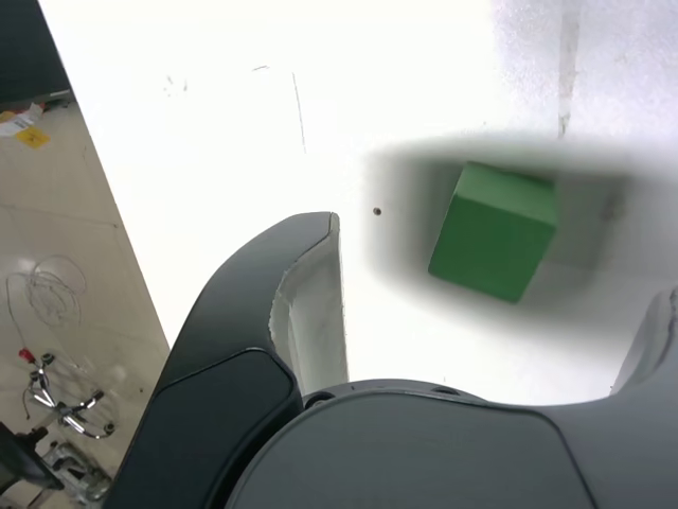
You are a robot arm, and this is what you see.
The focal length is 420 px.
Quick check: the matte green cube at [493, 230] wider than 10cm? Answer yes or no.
no
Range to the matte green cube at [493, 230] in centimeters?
16.1
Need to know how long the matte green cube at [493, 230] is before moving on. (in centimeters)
5.7
